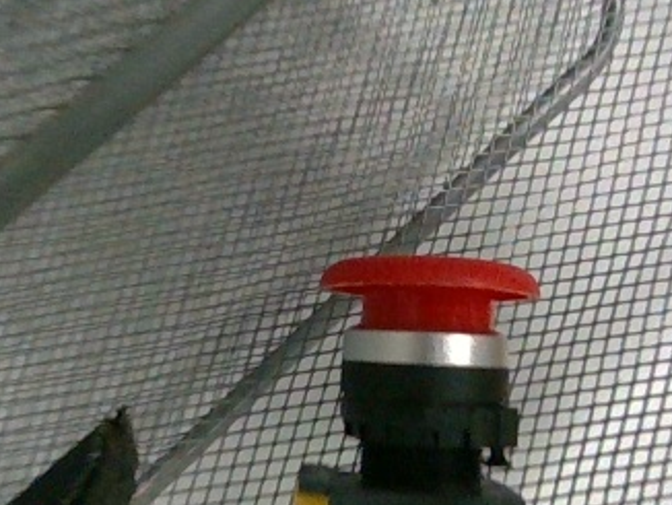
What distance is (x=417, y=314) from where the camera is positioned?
0.129 metres

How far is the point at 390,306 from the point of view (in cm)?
13.1

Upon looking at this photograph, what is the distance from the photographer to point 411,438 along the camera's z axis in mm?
125

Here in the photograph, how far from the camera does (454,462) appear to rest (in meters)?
0.125

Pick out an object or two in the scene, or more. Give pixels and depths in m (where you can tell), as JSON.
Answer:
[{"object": "button", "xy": [425, 450], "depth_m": 0.126}, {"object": "rack mesh", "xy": [180, 54]}]

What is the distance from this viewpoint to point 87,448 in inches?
3.61

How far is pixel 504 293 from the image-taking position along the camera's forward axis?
5.21 inches

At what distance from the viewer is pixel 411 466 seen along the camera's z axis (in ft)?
0.411

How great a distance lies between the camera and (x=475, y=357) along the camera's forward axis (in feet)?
0.419
